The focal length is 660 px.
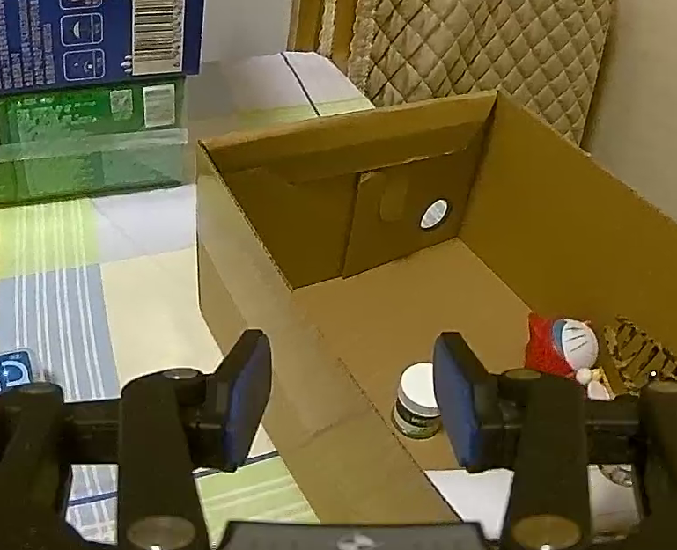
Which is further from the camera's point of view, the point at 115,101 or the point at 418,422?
the point at 115,101

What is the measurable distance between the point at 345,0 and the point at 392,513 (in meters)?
0.569

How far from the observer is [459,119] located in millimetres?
407

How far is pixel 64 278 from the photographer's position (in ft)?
1.368

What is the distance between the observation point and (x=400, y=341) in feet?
1.377

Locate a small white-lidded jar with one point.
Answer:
(417,402)

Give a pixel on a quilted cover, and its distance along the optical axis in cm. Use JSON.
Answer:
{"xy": [477, 6], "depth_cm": 69.5}

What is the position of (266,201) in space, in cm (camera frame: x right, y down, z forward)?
(-4.1, -4.2, 37.1)

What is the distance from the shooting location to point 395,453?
0.211 metres

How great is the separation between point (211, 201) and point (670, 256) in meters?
0.250

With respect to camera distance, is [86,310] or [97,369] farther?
[86,310]

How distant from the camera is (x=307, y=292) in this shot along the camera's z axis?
0.437 m

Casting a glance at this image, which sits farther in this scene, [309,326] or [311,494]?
[311,494]

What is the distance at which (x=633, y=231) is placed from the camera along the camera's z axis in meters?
0.353

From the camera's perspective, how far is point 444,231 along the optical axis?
485 mm

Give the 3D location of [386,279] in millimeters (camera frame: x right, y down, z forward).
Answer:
(33, 3, 458)

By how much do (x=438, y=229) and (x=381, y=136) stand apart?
0.118m

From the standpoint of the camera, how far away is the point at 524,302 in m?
0.456
